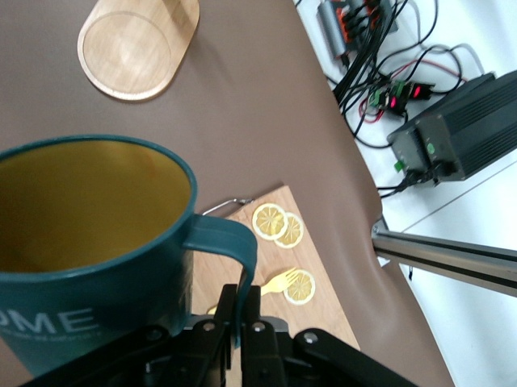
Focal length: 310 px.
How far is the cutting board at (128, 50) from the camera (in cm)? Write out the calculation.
Actual size ≈ 15.0 cm
Edge pixels: (77, 50), (186, 50)
Size in pixels = 186 - 77 = 109 px
Depth = focal length × actual size / size in pixels = 310 × 15.0 / 109 = 42.7 cm
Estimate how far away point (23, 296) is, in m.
0.085
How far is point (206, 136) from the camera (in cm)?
49.7
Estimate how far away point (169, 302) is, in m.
0.122
